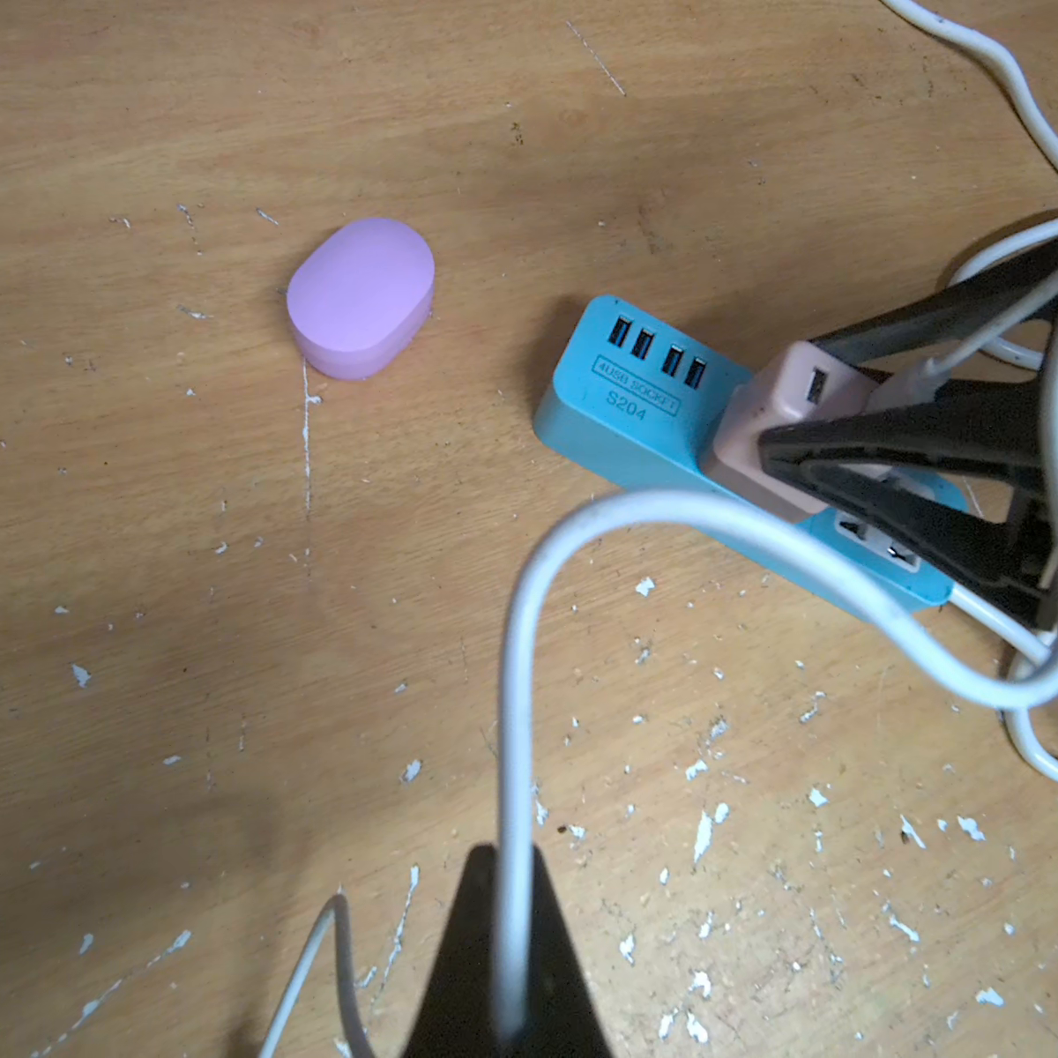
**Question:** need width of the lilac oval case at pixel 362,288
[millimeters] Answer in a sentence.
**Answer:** The real width of the lilac oval case at pixel 362,288 is roughly 60 mm.

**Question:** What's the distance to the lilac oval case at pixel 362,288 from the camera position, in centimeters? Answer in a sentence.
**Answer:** The camera is separated from the lilac oval case at pixel 362,288 by 21.0 cm.

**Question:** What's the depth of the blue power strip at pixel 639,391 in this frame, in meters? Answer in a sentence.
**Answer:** The blue power strip at pixel 639,391 is at a depth of 0.206 m.

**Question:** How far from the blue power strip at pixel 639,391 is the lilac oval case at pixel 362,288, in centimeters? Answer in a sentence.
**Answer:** The distance separating the lilac oval case at pixel 362,288 and the blue power strip at pixel 639,391 is roughly 10.3 cm.

